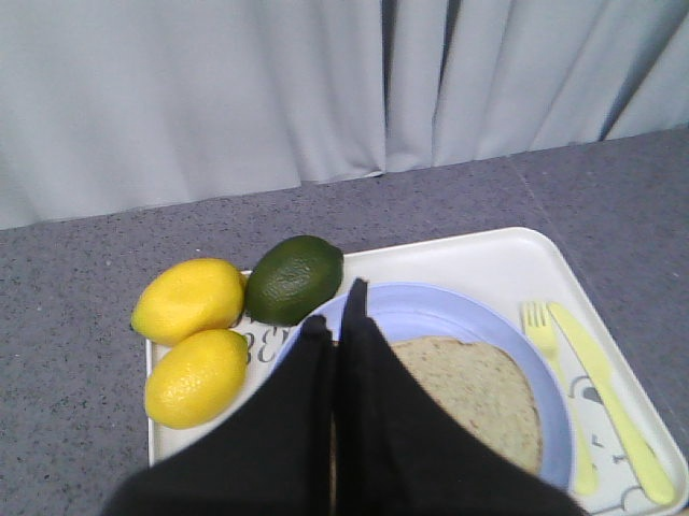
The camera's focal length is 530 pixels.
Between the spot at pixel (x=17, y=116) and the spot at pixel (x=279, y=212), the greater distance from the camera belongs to the spot at pixel (x=279, y=212).
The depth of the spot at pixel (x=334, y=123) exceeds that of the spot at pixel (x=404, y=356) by 14 cm.
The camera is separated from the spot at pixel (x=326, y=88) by 48 cm.
